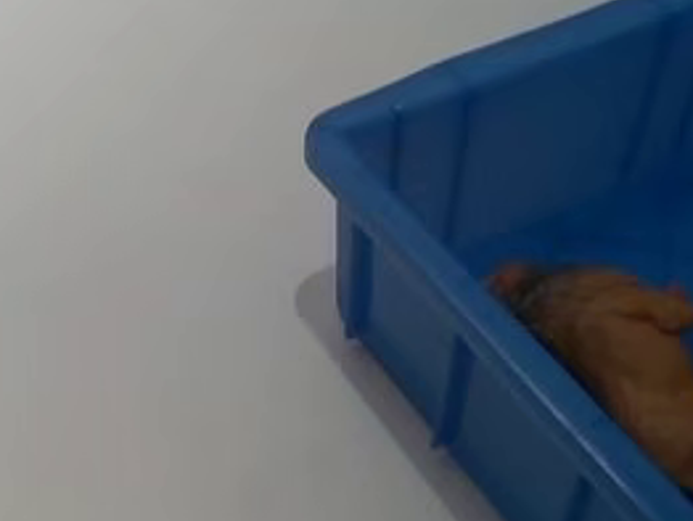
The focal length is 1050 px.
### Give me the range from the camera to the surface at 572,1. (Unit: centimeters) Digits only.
45.9

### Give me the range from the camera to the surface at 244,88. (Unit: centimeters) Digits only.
40.7

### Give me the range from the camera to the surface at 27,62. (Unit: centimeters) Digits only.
41.2

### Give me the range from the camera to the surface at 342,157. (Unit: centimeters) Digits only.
26.9

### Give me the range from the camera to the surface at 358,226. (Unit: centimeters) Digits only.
27.8

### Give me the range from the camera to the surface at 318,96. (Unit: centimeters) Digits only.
40.6

